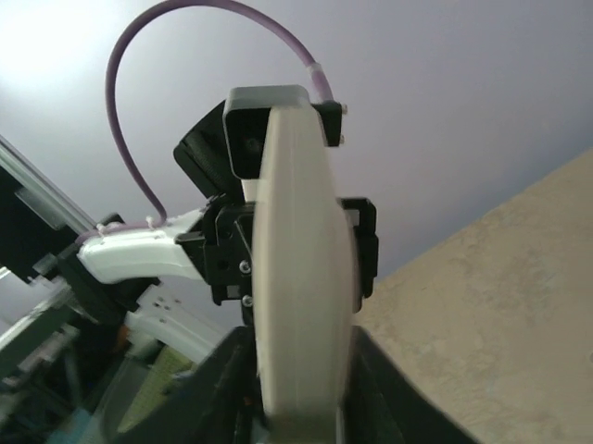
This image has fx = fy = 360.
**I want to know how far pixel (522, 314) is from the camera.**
479mm.

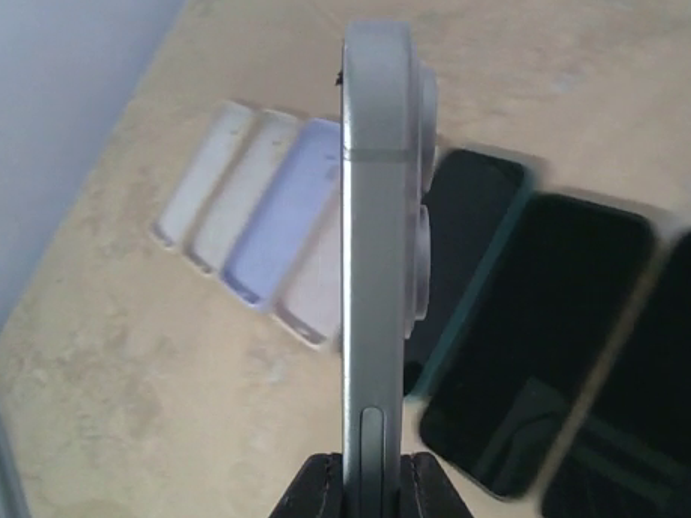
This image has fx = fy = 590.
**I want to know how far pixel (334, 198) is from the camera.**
425mm.

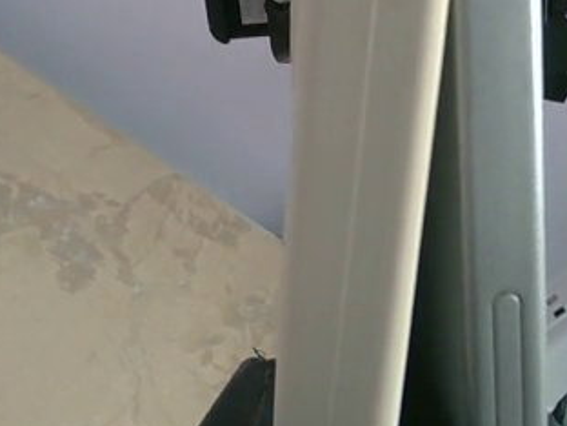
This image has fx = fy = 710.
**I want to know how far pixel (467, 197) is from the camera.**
66mm.

